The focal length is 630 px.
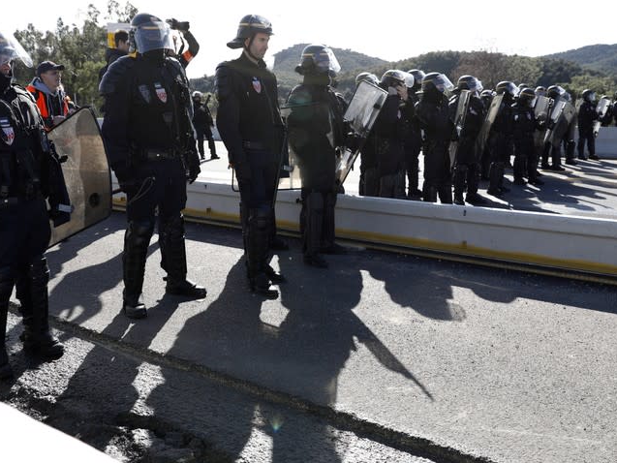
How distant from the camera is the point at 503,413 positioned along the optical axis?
10.5 feet

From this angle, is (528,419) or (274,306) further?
(274,306)

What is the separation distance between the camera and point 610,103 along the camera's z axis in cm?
1880

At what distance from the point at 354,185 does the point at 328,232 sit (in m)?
6.25

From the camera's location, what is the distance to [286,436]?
118 inches

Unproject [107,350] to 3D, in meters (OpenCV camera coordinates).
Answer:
(-1.31, 0.77, 4.11)

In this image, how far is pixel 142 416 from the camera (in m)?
3.21

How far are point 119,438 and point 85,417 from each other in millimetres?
305

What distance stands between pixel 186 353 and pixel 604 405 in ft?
8.05

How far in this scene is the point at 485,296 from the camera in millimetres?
5100

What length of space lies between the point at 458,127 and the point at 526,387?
5.96m

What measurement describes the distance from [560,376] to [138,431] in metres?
2.37

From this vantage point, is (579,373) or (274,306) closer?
(579,373)

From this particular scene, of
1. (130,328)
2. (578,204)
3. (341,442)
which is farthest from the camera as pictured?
(578,204)

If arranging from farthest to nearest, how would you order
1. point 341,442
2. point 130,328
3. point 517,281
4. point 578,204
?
point 578,204
point 517,281
point 130,328
point 341,442

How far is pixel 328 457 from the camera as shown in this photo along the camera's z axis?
9.23ft

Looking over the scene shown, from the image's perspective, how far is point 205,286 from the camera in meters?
5.51

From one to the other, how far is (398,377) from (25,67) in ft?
10.0

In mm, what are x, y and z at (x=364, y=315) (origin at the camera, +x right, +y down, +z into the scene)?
(424, 631, 4715)

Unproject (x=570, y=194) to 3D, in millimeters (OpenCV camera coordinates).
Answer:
(4786, -682, 11410)

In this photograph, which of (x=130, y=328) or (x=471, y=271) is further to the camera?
(x=471, y=271)

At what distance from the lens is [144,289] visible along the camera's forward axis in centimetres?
543

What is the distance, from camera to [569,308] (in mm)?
4790
